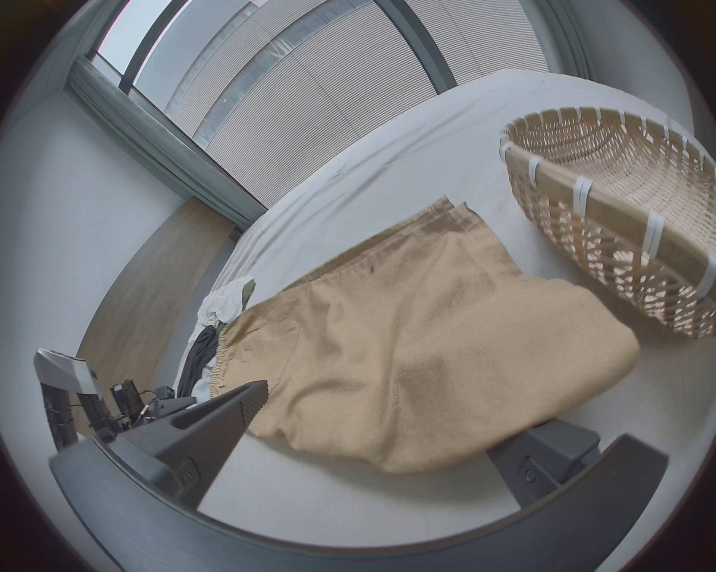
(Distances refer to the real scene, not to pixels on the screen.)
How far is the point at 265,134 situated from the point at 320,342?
1.304 meters

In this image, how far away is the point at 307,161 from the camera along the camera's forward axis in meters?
1.037

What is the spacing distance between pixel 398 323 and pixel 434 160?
32.0 centimetres

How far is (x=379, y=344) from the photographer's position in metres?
0.150

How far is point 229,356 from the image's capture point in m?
0.297

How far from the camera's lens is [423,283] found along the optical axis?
15.5cm

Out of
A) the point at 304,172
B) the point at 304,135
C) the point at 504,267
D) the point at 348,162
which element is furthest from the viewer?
the point at 304,172

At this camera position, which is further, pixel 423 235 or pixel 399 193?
pixel 399 193

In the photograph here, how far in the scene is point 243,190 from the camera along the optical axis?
1.131 metres

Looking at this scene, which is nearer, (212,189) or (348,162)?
(348,162)

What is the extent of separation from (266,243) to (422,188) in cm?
55.5

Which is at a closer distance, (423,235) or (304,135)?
(423,235)

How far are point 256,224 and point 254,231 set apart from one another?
0.533 feet

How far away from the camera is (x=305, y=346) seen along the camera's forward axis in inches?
8.05

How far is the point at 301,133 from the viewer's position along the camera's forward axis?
914mm

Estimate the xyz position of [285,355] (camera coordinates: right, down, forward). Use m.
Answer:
(-0.086, 0.081, 0.215)

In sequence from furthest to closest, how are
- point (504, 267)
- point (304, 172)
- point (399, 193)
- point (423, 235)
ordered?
point (304, 172) → point (399, 193) → point (423, 235) → point (504, 267)

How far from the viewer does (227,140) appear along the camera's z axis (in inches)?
35.09

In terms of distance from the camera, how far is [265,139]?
0.920 m

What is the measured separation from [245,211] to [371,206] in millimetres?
1208

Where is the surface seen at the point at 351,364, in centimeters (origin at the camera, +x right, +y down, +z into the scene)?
(-0.4, 6.2, 14.8)

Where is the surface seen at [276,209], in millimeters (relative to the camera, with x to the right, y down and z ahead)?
(-437, -419, 954)

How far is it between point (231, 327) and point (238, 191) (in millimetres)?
1154
